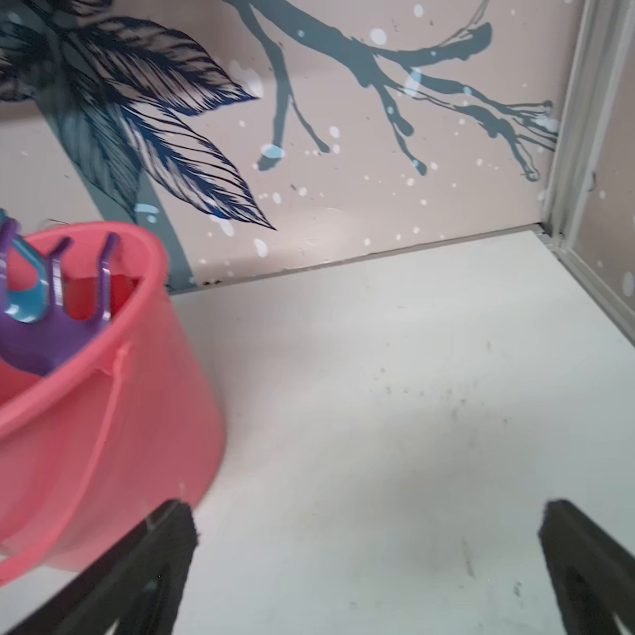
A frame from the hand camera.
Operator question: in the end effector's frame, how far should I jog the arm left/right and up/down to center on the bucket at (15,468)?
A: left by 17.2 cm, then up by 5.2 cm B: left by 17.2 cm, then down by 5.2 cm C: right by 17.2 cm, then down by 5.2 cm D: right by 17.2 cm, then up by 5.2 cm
B
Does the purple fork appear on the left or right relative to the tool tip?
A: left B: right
A
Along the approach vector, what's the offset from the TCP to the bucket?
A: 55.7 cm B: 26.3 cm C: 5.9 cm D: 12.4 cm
C
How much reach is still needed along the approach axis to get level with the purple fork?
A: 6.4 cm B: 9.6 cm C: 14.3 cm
C
